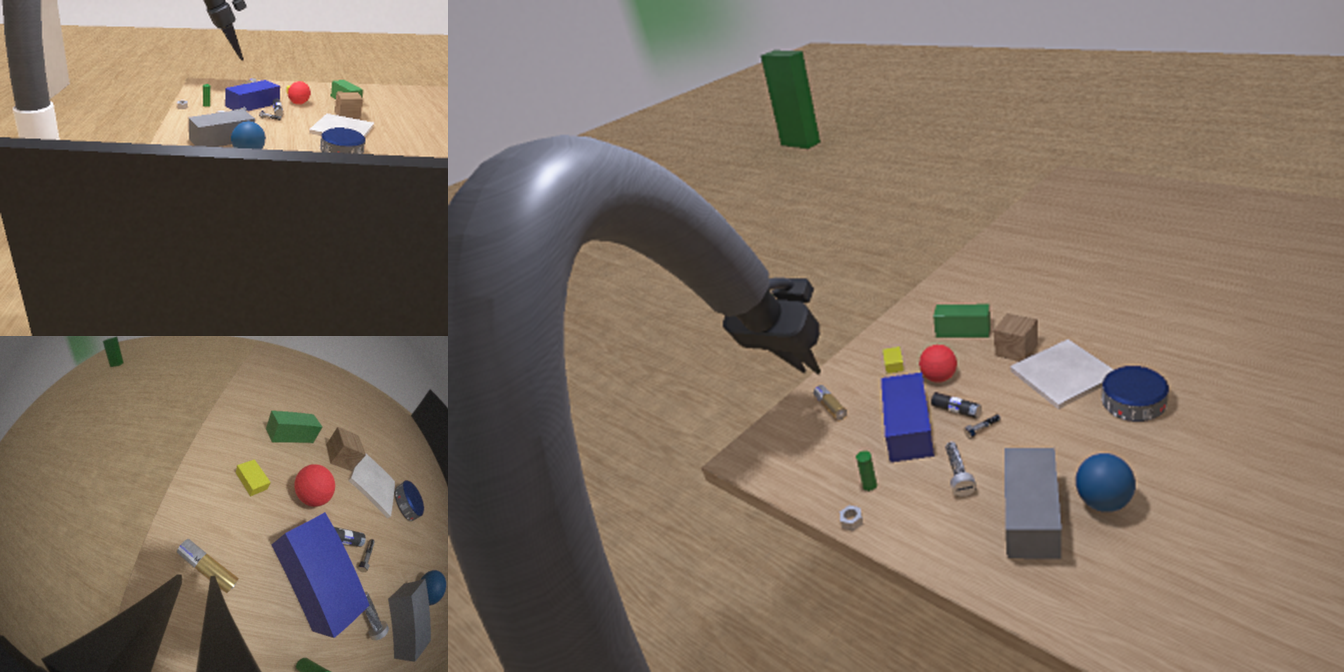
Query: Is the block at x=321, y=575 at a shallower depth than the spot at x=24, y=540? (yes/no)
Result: yes
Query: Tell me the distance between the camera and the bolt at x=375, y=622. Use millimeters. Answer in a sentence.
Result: The camera is separated from the bolt at x=375, y=622 by 147 millimetres.
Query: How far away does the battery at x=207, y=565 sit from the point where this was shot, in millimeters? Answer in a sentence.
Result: The z-distance from the camera to the battery at x=207, y=565 is 178 millimetres.
